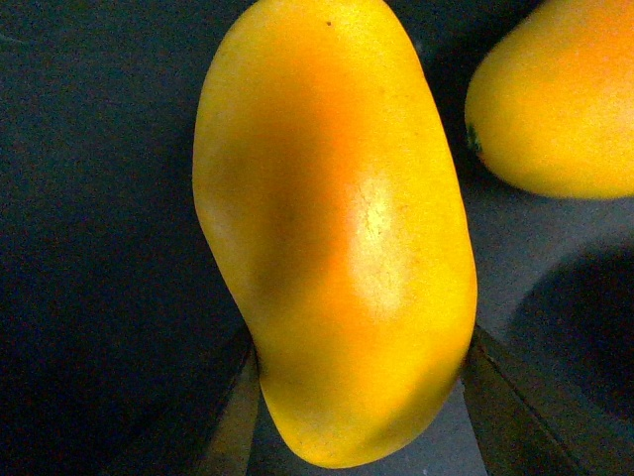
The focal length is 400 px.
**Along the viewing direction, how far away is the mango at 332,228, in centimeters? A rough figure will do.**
about 7 cm

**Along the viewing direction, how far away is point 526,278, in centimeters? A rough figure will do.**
about 15 cm

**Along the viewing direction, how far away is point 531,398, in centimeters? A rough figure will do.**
about 7 cm

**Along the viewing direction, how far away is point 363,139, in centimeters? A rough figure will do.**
about 7 cm

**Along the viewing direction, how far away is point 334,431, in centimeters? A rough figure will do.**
about 8 cm

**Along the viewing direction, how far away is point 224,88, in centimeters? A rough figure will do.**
about 8 cm

